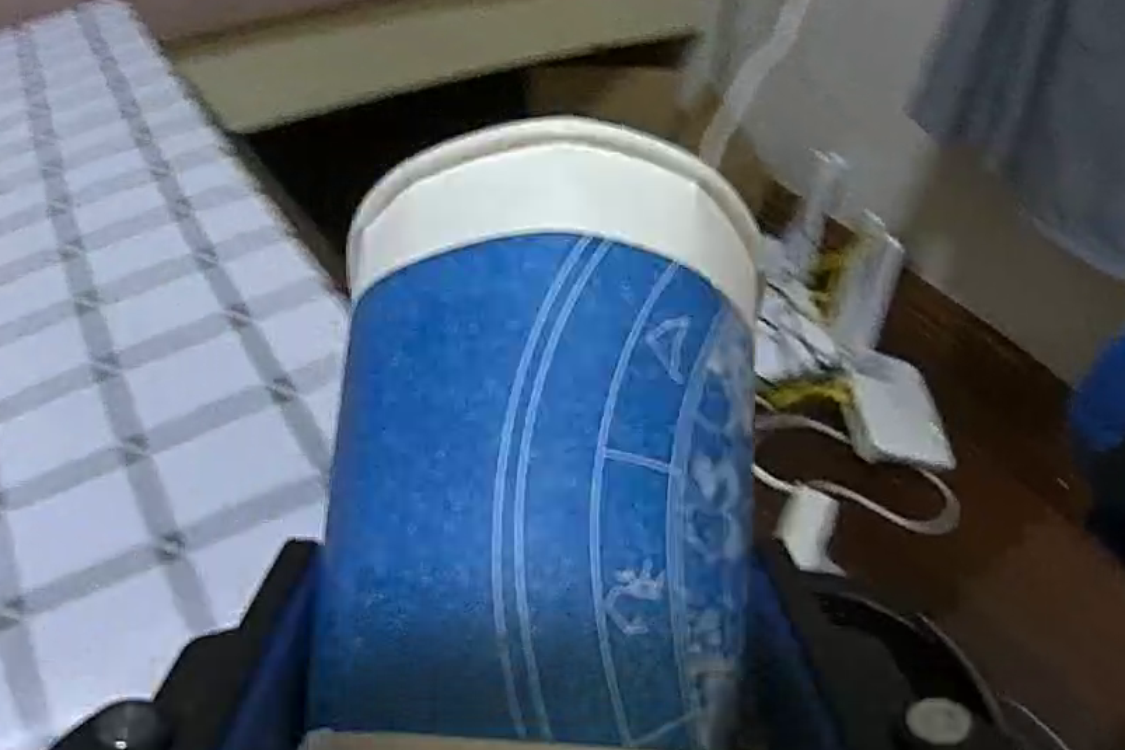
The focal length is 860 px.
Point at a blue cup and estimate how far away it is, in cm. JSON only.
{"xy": [534, 565], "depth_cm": 8.7}
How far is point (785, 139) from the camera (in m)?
1.064
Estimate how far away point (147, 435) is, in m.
0.224
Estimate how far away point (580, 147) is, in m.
0.112
